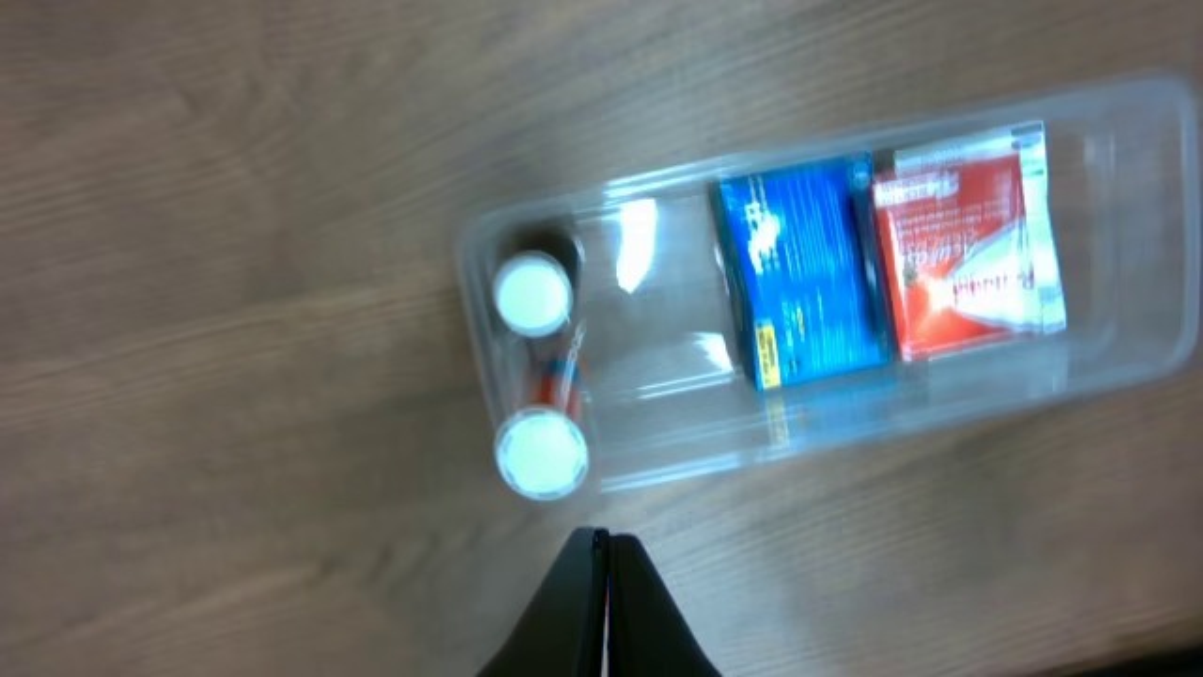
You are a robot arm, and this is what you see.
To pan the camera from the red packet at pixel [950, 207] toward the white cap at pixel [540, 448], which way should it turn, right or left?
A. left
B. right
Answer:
A.
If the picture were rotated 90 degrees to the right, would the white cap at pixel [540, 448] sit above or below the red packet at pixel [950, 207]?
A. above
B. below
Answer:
A.
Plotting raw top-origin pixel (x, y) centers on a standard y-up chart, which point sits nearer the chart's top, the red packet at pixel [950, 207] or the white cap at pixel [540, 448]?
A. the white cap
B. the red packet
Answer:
A.
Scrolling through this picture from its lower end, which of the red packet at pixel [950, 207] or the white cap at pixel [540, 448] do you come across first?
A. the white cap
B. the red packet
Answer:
A.
